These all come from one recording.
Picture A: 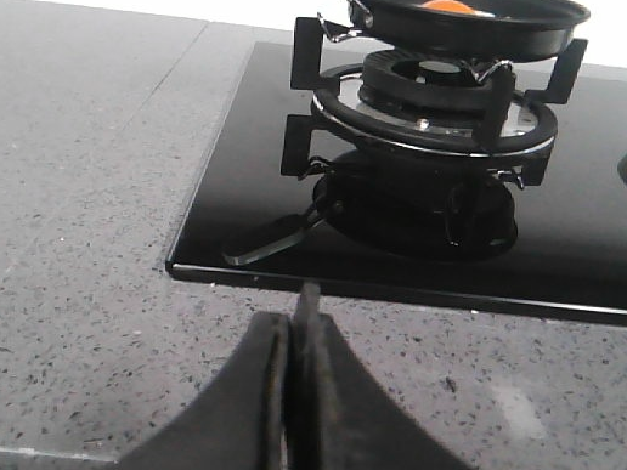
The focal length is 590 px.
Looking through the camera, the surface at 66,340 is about 20.3cm away.
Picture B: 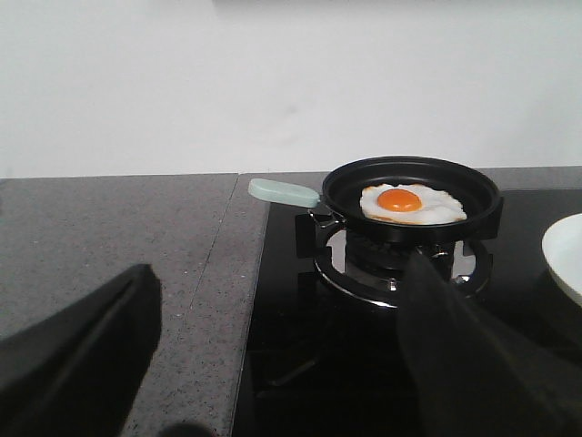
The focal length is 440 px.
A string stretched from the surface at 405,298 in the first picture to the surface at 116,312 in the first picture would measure 11.4cm.
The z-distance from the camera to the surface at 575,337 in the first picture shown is 23.9cm.
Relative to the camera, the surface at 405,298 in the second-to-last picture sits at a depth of 24.7cm.
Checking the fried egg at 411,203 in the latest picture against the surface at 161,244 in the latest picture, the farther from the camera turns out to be the surface at 161,244 in the latest picture.
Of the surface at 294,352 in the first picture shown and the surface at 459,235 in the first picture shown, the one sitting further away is the surface at 459,235 in the first picture shown.
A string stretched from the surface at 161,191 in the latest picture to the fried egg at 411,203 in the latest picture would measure 40.3cm.
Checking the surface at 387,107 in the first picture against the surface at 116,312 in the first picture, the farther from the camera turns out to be the surface at 387,107 in the first picture.
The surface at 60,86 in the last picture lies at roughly 68.3cm from the camera.
